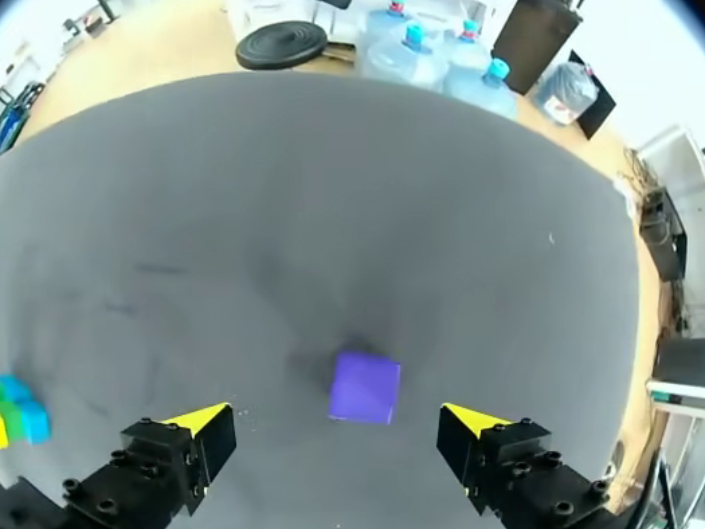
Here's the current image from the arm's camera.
<question>I'm about to grab the purple cube. How wide is it?
(A) 3.1 centimeters (B) 1.4 centimeters</question>
<answer>A</answer>
<question>what is distance of the purple cube to the camera
(A) 18.2 centimeters (B) 12.7 centimeters</question>
<answer>B</answer>
